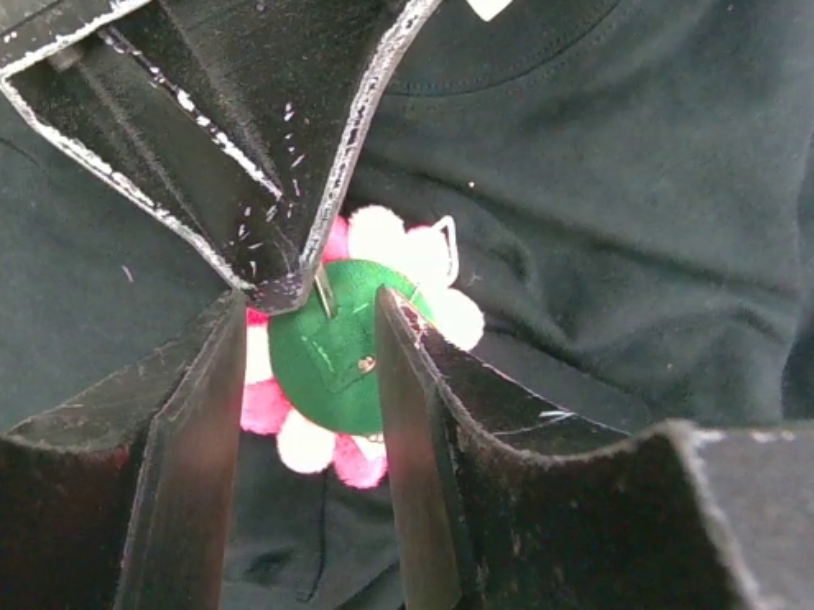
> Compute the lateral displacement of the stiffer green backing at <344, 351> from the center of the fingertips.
right: 0.8 centimeters
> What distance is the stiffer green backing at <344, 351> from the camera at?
15.4 centimeters
